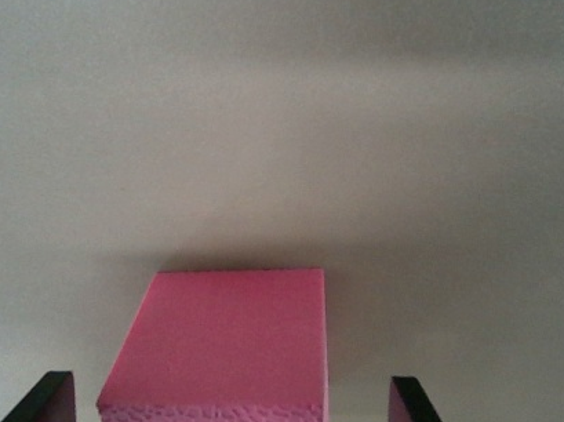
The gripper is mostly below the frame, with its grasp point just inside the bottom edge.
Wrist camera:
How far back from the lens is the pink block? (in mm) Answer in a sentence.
It's 130 mm away.
